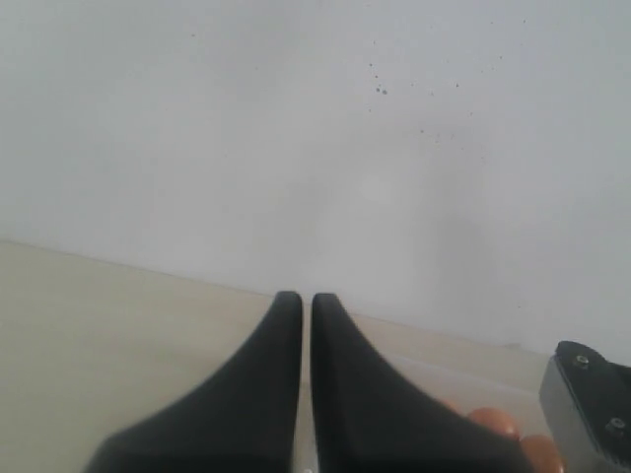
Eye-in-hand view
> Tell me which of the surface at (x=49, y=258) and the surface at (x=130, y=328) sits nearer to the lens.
The surface at (x=130, y=328) is nearer the lens.
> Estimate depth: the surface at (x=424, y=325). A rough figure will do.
72 centimetres, roughly.
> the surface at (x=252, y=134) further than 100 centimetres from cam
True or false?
False
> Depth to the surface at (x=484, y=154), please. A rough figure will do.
It's about 63 centimetres away.
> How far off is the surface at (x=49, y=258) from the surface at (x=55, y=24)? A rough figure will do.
I'd say 31 centimetres.
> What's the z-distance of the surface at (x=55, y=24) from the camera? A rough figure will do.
I'd say 61 centimetres.
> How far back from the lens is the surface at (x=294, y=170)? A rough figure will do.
I'd estimate 66 centimetres.
